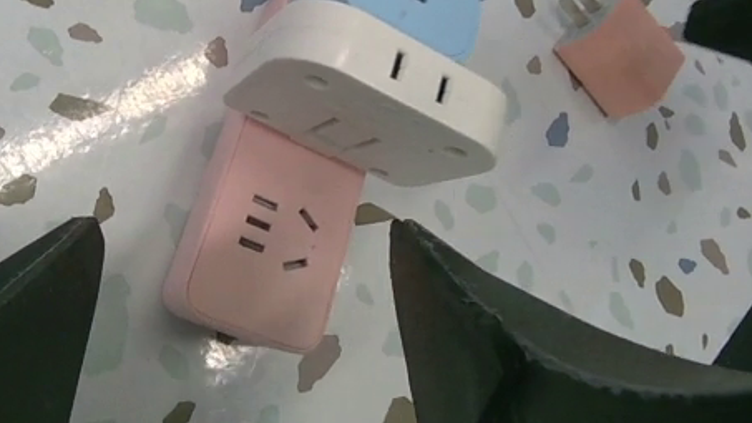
In the camera image, if the gripper moves a little to the left, is it moving toward or away from the plug near <621, 53>? Away from.
If the two objects were actually the same size, which would look bigger in the image, the plug near <621, 53> or the pink power strip near <256, 269>? The pink power strip.
If the plug near <621, 53> were nudged slightly to the right from the camera's view, would the plug near <621, 53> and the pink power strip near <256, 269> end up further apart or closer together? Further apart.
